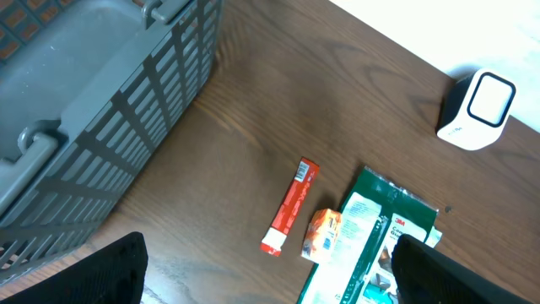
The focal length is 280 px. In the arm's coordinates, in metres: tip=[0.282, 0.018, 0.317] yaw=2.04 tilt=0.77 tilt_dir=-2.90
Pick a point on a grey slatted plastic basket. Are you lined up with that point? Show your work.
Grey slatted plastic basket: pixel (93, 108)
Going straight down, the gripper lands at: (222, 236)
Gap right in the picture ≈ -0.104 m
Gap up in the picture ≈ 0.084 m
Picture right, in the arm's axes = (cos(yaw), sin(yaw)) = (cos(2.04), sin(2.04)) = (-0.452, 0.892)
Picture up, in the arm's axes = (-sin(yaw), cos(yaw)) = (-0.892, -0.452)
Move = gap right × picture right + gap up × picture up = -0.104 × (-0.452, 0.892) + 0.084 × (-0.892, -0.452) = (-0.028, -0.131) m
Goal = tip + move = (0.282, 0.018) + (-0.028, -0.131) = (0.254, -0.113) m
Length of the move = √((-0.028)² + (-0.131)²) = 0.134 m
Lined up (within 0.02 m)? 0.134 ≥ 0.02, so no
